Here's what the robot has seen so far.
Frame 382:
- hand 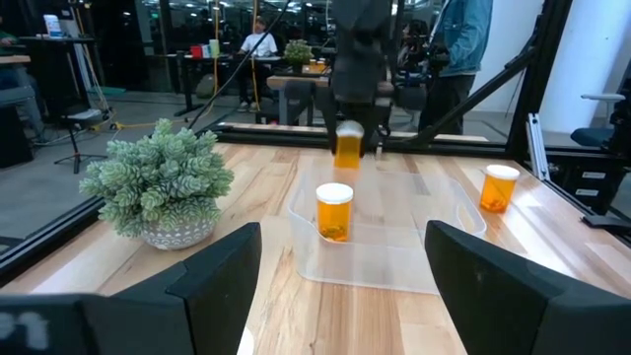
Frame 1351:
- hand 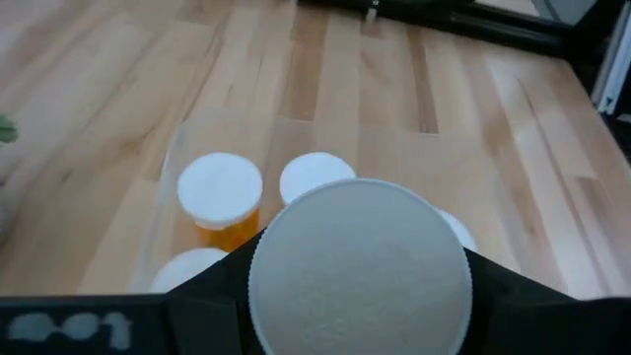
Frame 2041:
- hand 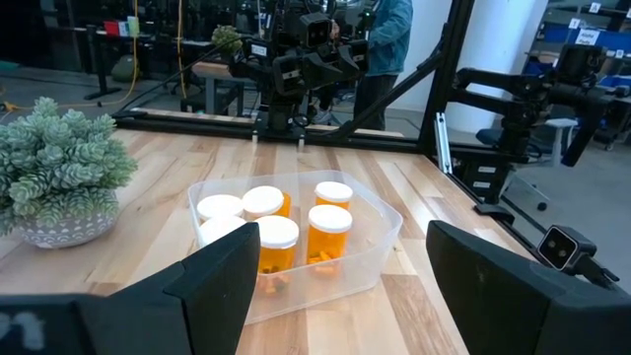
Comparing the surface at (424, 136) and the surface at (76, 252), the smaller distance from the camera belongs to the surface at (76, 252).
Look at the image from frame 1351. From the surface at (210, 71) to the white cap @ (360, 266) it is 322 mm.
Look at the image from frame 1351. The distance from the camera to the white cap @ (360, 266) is 67 mm.
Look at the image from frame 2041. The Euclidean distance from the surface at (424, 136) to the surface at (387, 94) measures 143 mm.
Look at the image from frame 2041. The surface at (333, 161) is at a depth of 699 mm.
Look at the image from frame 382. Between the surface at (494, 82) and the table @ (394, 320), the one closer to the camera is the table @ (394, 320).
